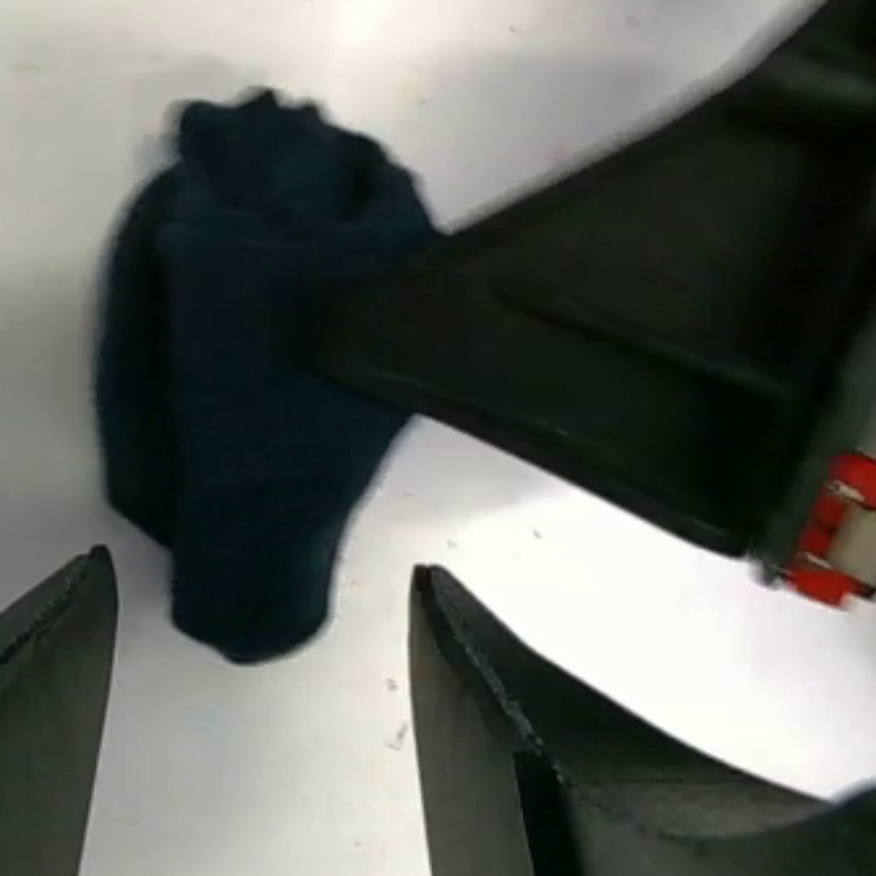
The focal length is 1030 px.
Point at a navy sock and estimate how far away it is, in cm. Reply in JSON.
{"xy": [239, 456], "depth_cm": 17.3}
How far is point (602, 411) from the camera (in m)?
0.154
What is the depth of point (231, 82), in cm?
19.6
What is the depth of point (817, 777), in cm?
37.3
